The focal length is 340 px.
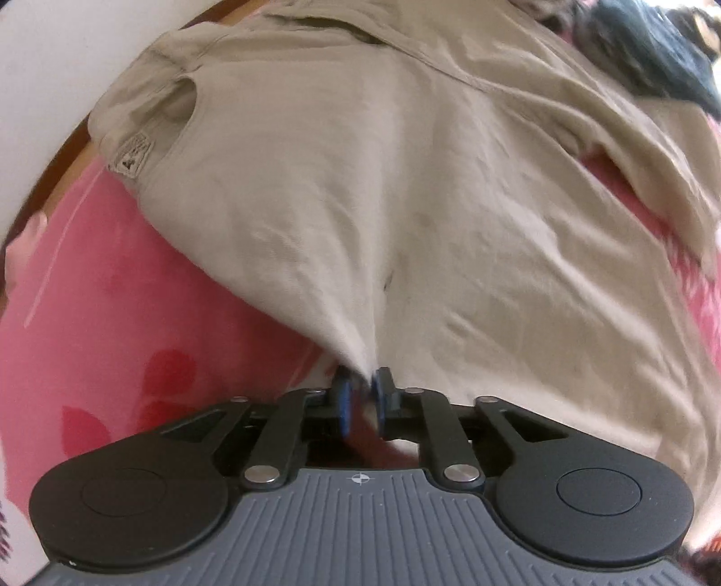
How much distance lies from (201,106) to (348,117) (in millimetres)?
86

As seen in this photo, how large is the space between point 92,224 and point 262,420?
199mm

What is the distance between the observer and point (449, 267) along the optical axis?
6.91 inches

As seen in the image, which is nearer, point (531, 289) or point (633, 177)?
point (531, 289)

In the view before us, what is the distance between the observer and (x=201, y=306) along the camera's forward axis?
0.182m

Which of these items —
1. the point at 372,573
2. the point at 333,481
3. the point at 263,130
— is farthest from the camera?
the point at 263,130

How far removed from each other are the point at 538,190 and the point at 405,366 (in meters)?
0.150

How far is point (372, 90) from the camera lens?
18.6cm

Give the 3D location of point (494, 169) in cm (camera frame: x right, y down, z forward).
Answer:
(8.5, -7.9, 19.5)

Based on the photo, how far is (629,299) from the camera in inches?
7.92

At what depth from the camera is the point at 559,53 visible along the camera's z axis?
24.6 centimetres

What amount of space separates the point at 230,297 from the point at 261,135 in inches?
3.61

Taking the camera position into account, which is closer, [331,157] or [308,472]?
[308,472]

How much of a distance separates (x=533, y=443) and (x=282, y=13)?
13.24 inches

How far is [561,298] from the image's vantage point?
0.606ft

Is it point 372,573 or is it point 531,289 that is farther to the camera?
point 531,289

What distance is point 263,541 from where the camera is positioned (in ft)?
0.141

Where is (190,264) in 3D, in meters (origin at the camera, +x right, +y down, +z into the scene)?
(-0.101, -0.018, 0.184)

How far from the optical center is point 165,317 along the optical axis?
0.581ft

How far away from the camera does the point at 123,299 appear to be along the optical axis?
6.81 inches

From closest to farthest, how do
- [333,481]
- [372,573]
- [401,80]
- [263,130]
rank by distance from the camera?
1. [372,573]
2. [333,481]
3. [263,130]
4. [401,80]

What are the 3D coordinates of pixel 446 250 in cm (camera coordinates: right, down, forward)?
(4.5, -2.3, 17.6)

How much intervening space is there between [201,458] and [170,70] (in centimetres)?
22.9
